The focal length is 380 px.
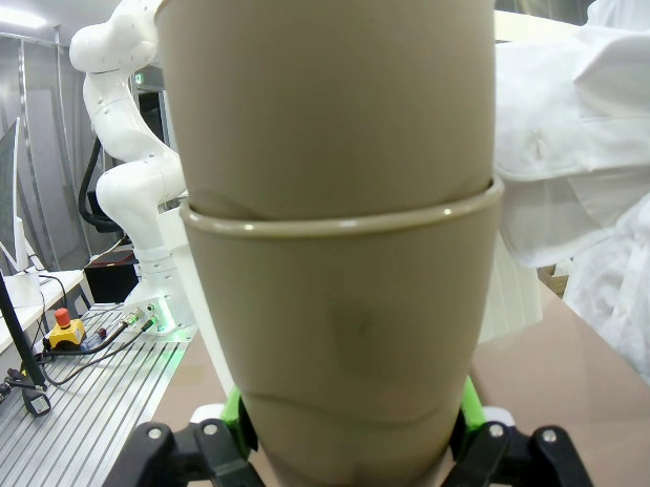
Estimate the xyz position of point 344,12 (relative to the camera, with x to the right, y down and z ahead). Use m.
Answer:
(0.003, -0.035, 0.049)

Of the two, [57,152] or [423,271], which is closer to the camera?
[423,271]

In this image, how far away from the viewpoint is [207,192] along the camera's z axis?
6.8 cm

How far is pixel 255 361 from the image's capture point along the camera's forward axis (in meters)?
0.079

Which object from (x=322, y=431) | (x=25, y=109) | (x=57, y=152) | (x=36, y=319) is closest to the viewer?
(x=322, y=431)

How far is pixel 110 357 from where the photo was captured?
0.735 meters

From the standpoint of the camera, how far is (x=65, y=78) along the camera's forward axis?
3143mm

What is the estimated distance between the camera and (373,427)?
81mm

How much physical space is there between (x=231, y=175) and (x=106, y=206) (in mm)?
748

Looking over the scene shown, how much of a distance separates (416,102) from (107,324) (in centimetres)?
103.7

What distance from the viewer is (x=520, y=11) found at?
4.588 metres

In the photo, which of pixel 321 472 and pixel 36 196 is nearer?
pixel 321 472

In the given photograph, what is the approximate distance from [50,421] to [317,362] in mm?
761

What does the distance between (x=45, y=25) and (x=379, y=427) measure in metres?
4.440

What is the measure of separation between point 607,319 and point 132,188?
0.886 metres

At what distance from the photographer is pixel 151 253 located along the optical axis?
780 mm

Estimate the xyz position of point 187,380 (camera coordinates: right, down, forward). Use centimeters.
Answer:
(-18.4, 18.2, 45.6)

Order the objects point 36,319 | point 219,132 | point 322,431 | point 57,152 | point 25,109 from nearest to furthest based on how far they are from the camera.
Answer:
point 219,132 → point 322,431 → point 36,319 → point 25,109 → point 57,152

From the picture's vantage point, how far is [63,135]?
3.227 meters

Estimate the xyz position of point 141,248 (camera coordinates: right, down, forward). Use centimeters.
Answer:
(-41.0, 0.9, 77.4)

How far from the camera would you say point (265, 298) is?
0.227ft

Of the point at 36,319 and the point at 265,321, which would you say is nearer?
the point at 265,321

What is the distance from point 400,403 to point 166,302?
833 mm
